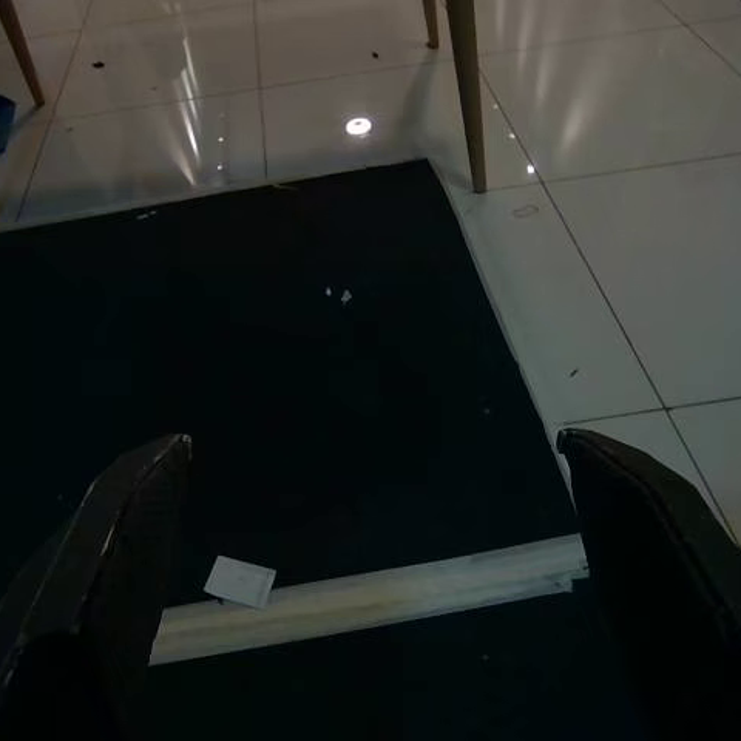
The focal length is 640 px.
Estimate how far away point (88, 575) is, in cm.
7.2
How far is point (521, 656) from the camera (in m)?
0.747
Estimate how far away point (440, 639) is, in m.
0.768
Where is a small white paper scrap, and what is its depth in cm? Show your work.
Pixel: (240, 582)
Edges: (210, 574), (271, 591)
Size in the image = √((271 - 210)² + (591 - 574)²) = 63 px
True size ≈ 8.6 cm
Depth = focal length · true size / size in the image = 640 · 8.6 / 63 = 87.4 cm
